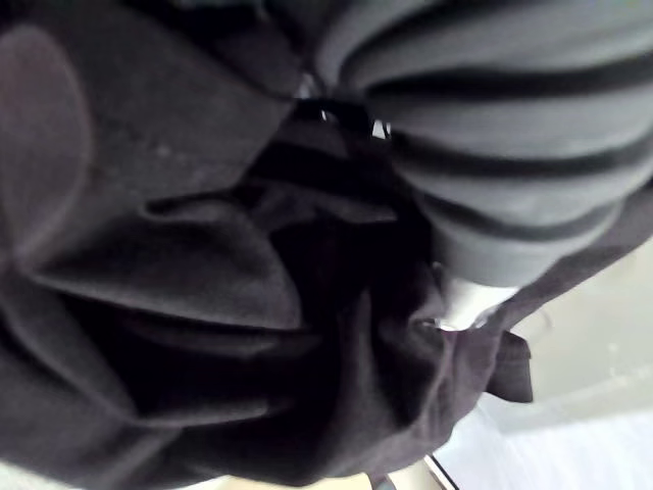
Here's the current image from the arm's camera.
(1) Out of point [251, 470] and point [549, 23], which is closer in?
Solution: It's point [549, 23].
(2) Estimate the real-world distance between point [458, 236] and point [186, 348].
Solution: Somewhere around 7.1 cm.
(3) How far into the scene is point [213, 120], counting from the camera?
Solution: Estimated at 5.6 cm.
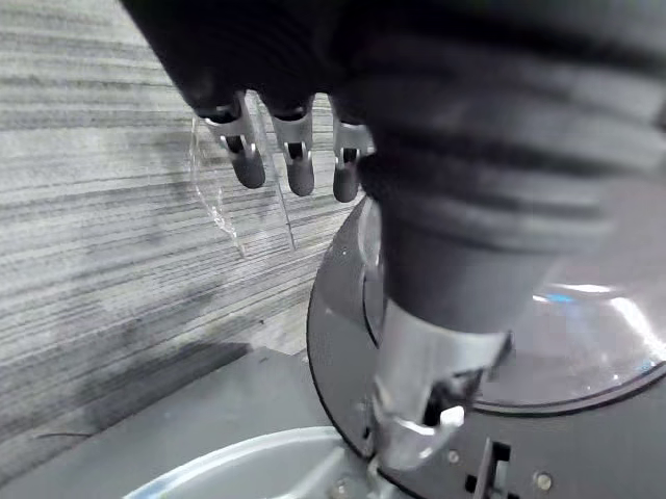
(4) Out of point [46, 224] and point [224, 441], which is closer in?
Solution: It's point [224, 441].
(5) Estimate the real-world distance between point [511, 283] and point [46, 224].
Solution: Somewhere around 52.3 cm.
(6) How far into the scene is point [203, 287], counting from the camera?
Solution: Estimated at 52.8 cm.
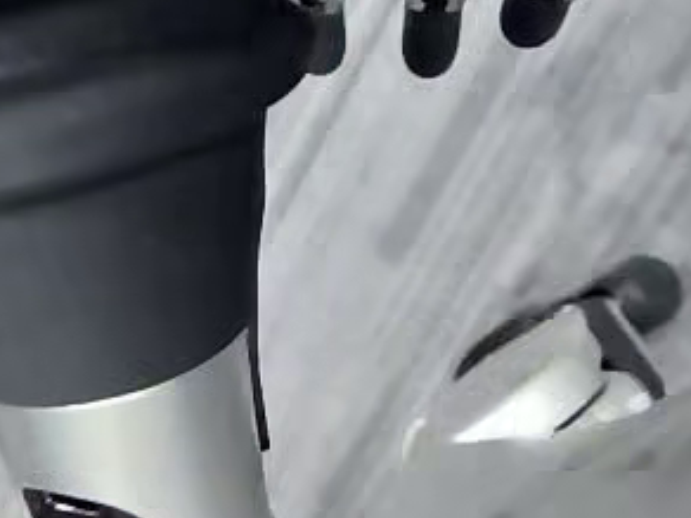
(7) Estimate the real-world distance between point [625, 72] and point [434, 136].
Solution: Somewhere around 15.8 cm.
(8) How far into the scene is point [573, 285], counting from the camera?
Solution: Estimated at 58.7 cm.
